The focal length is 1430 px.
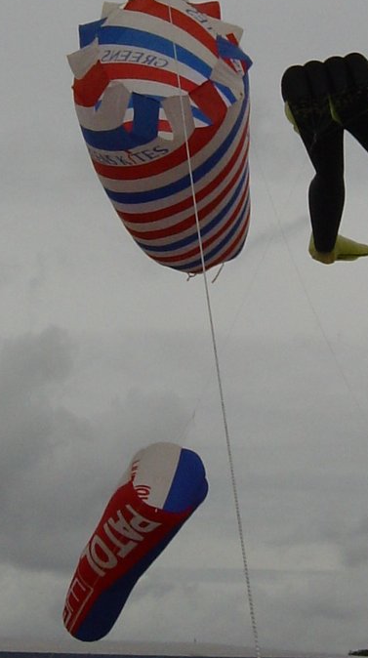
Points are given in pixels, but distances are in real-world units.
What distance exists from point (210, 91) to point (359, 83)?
10.5ft

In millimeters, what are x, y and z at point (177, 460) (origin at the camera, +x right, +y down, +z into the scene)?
(-62, 1218, 13505)

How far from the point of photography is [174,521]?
1327 centimetres

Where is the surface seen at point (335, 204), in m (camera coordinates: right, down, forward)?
(1.41, -1.16, 13.25)

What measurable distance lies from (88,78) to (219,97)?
1.36 m

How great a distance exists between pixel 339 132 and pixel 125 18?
3.82 metres

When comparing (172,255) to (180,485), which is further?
(172,255)

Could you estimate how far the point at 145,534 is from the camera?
1338 cm

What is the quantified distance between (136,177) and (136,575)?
13.0ft

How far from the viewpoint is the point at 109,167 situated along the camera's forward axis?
14.8 m

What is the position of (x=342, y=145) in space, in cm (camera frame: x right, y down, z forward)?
(140, -161, 1250)

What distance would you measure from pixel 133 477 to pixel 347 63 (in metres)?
4.45

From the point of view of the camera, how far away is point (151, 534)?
13.4 m

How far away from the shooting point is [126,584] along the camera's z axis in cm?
1408

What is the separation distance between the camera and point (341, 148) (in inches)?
495

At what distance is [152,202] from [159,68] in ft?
4.57

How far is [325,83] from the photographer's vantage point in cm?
1180

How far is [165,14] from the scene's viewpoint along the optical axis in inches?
601

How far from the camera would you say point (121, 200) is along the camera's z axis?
1508 cm
